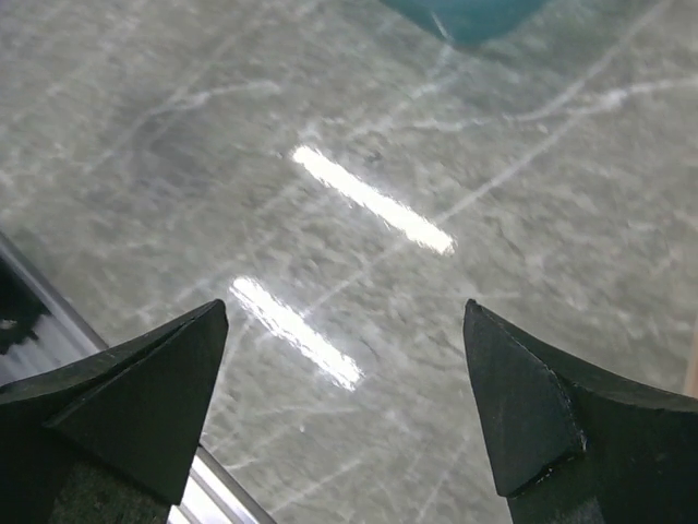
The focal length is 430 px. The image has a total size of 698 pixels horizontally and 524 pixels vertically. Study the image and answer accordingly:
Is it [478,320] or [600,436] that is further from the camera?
[478,320]

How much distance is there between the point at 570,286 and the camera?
1.034 ft

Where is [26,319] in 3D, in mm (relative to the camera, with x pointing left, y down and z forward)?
(360, 64, 460)

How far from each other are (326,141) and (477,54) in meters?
0.151

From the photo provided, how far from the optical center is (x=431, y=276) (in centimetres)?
34.6

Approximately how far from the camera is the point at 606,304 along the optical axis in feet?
1.004

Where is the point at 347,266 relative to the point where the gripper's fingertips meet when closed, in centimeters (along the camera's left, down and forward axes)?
(0.3, -1.3, 21.9)

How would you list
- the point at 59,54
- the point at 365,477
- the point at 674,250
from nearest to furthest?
the point at 674,250 < the point at 365,477 < the point at 59,54

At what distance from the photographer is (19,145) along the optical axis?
0.521 meters

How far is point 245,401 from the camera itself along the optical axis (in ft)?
1.234

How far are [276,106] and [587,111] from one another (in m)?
0.275

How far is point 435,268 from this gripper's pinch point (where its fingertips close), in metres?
0.209

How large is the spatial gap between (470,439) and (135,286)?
347mm

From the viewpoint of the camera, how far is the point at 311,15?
0.424 meters

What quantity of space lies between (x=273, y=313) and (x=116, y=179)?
0.246 m

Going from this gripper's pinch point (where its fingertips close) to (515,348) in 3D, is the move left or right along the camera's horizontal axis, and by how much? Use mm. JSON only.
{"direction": "right", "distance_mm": 42}

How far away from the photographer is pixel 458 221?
0.347 metres

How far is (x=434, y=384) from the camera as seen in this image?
0.332m

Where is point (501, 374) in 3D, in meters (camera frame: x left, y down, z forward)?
(-0.037, 0.029, 0.109)

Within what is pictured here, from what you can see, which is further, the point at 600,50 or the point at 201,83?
the point at 201,83

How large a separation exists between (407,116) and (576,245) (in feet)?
0.577

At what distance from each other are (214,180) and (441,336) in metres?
0.266

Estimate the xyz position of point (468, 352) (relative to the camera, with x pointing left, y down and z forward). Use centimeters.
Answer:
(-3.7, 3.0, 14.1)

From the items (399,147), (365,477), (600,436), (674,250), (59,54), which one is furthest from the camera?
(59,54)

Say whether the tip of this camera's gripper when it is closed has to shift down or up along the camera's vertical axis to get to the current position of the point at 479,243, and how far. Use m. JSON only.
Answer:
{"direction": "up", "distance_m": 0.031}

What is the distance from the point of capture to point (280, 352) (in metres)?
0.374
